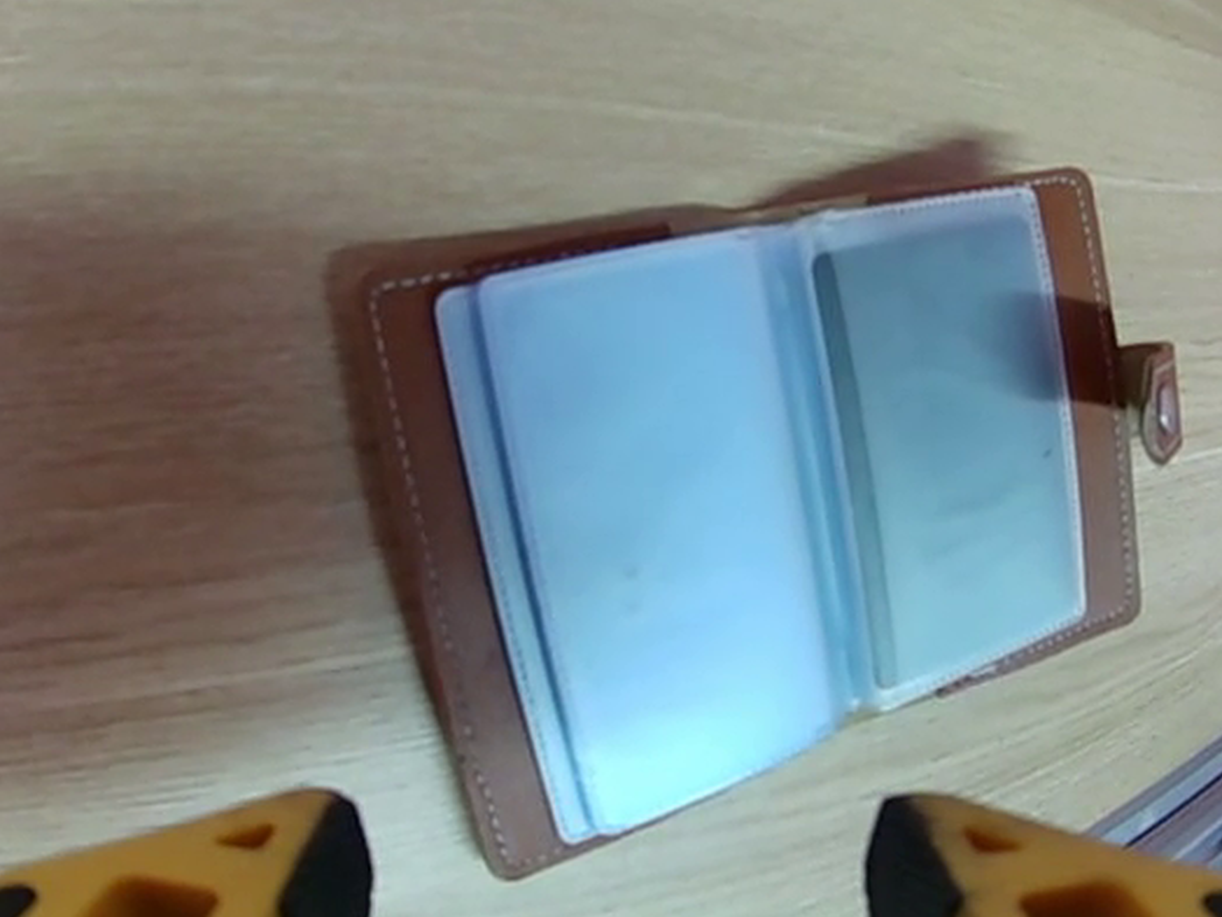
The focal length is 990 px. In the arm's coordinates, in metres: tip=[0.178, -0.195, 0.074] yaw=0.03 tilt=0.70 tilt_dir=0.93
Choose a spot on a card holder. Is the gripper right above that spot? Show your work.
Card holder: at (719, 463)
Where the gripper would land: (423, 680)
Error right in the image ≈ 0.050 m
Error up in the image ≈ 0.034 m
Image right, in the arm's axes = (cos(yaw), sin(yaw)) = (cos(0.03), sin(0.03)) = (1.000, 0.030)
Image up, in the arm's axes = (-sin(yaw), cos(yaw)) = (-0.030, 1.000)
Move = error right × image right + error up × image up = 0.050 × (1.000, 0.030) + 0.034 × (-0.030, 1.000) = (0.049, 0.036) m
New position = tip + move = (0.178, -0.195) + (0.049, 0.036) = (0.227, -0.159) m
Length of the move = √(0.049² + 0.036²) = 0.061 m
Lined up (within 0.02 m)? 0.061 ≥ 0.02, so no
